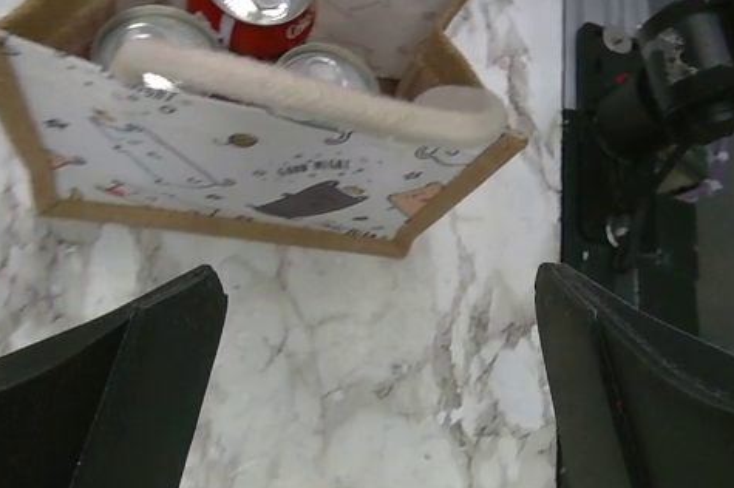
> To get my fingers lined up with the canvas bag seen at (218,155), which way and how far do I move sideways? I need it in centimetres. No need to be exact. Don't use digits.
Seven centimetres to the left
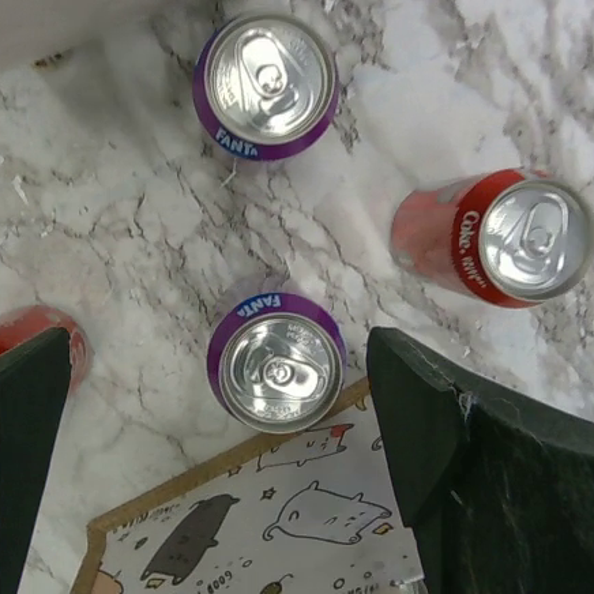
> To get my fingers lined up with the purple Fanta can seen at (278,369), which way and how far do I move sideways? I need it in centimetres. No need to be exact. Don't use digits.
Two centimetres to the right
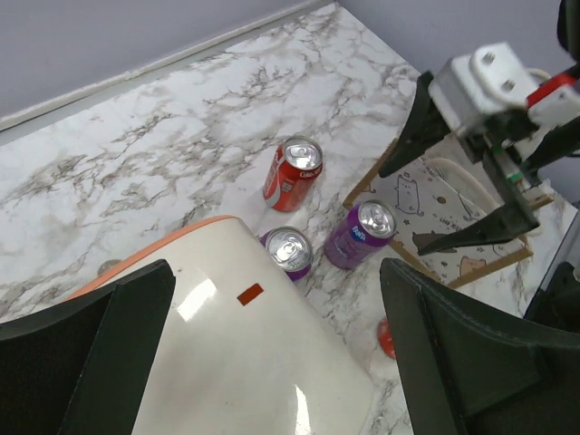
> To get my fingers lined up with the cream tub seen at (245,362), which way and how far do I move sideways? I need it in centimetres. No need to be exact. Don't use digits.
Two centimetres to the left
